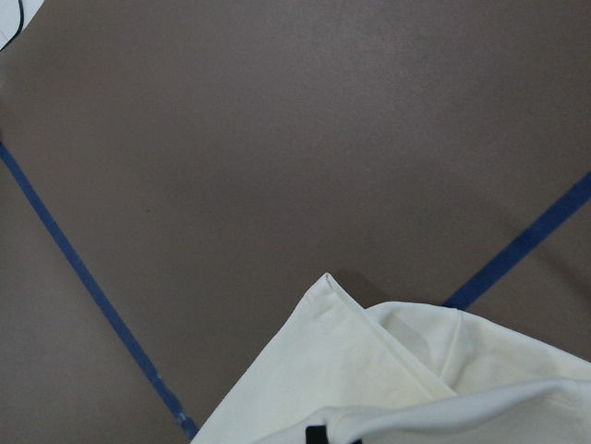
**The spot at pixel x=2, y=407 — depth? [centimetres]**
35.1 cm.

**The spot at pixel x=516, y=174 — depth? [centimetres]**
23.2 cm.

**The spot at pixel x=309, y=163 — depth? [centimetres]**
27.4 cm.

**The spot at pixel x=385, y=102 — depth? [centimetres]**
26.0 cm.

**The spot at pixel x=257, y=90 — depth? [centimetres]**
29.1 cm.

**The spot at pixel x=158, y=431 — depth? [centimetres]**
29.6 cm.

